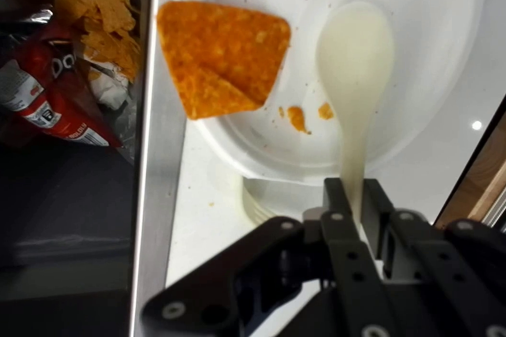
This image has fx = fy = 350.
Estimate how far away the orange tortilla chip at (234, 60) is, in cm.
14.5
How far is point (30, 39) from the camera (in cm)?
33.6
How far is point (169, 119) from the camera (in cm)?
16.0
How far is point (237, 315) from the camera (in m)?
0.087
